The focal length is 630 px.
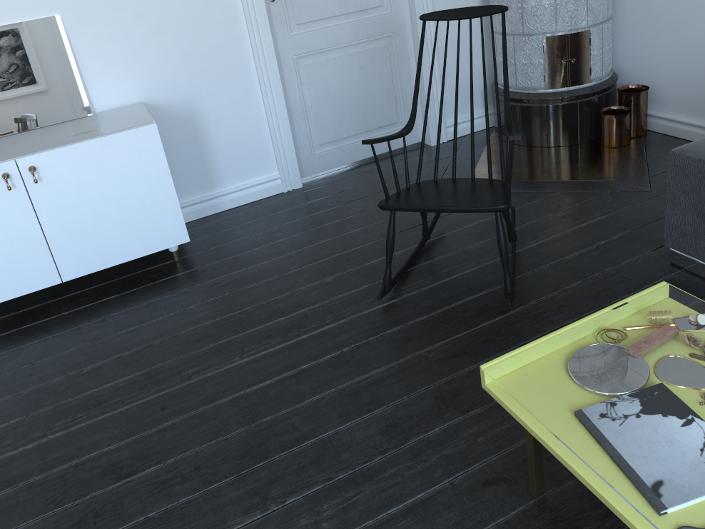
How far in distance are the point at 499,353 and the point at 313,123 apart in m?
2.10

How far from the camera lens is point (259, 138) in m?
3.62

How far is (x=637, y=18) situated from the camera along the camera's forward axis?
11.6ft

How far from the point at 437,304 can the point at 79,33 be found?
220cm

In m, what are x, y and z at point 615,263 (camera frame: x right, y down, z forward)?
(1.06, 0.00, 2.56)

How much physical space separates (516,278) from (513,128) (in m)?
0.61

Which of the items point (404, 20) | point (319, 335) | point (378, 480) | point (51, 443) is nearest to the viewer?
point (378, 480)

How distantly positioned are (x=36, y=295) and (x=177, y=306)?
840mm

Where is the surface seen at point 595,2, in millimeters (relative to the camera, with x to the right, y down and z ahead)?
(1363, -1462, 3379)

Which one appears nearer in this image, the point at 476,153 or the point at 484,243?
the point at 484,243

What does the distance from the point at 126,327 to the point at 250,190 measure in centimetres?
126

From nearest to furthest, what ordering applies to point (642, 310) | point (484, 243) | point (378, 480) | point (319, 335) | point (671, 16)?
1. point (378, 480)
2. point (319, 335)
3. point (484, 243)
4. point (671, 16)
5. point (642, 310)

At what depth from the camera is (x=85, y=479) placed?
2.00m

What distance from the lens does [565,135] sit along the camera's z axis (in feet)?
12.1

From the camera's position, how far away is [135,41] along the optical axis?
10.3 ft

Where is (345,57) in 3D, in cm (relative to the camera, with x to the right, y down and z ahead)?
(-4, -125, 369)

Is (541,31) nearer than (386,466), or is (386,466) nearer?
(386,466)

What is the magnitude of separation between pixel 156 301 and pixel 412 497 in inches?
63.0

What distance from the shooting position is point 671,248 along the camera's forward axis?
2439mm

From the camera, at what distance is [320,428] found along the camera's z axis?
203 centimetres

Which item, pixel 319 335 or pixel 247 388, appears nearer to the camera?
pixel 247 388

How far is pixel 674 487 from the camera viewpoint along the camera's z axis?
32.1ft

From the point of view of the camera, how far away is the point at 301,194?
3720 millimetres
